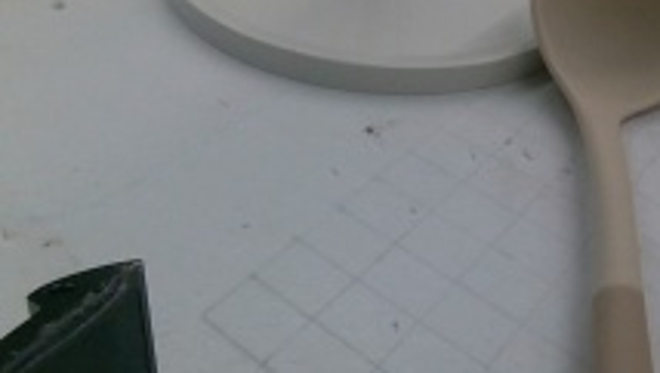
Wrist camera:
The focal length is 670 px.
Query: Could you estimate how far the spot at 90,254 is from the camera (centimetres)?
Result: 21 centimeters
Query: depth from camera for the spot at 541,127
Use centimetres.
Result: 26 centimeters
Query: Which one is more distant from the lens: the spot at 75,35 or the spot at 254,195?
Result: The spot at 75,35
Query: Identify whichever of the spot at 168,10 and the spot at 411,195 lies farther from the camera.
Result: The spot at 168,10
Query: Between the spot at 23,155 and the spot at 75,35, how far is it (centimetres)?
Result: 8 centimeters
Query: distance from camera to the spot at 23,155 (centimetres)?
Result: 24 centimeters
